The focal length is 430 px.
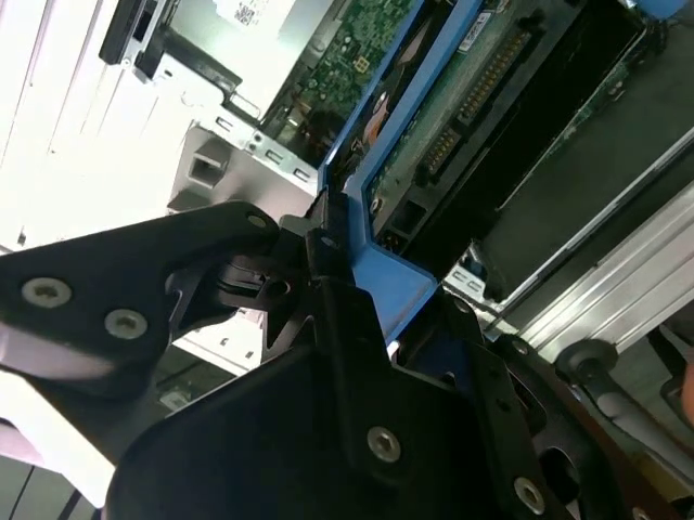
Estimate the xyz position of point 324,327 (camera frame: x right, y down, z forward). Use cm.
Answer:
(-0.4, 1.4, 8.5)

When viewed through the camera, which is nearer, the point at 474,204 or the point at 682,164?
the point at 474,204

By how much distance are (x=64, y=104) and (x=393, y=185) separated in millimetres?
454

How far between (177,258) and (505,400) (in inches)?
2.94

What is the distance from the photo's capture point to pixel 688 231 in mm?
497

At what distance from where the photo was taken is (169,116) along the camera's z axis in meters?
0.446

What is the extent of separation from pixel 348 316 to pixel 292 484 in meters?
0.035

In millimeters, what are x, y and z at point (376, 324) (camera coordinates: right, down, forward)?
(7, 14, 91)

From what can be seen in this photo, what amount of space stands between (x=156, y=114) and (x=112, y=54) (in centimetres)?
19.5

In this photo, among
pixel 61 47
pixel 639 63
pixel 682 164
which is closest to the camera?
pixel 682 164

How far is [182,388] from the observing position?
1752 millimetres

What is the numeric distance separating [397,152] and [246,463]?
11.2 centimetres

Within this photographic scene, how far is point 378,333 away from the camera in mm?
89

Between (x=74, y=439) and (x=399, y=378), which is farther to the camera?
(x=399, y=378)

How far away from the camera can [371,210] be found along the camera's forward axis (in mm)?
143

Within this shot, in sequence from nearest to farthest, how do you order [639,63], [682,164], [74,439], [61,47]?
[74,439]
[682,164]
[639,63]
[61,47]

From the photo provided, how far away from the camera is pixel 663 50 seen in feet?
1.235

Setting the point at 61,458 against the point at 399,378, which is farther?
the point at 399,378

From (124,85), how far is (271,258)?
16.45 inches

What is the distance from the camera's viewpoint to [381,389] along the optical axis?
0.076 metres

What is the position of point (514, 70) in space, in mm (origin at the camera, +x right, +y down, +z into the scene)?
(44, -49, 112)

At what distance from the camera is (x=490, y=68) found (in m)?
0.114

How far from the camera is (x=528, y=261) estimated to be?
0.351m
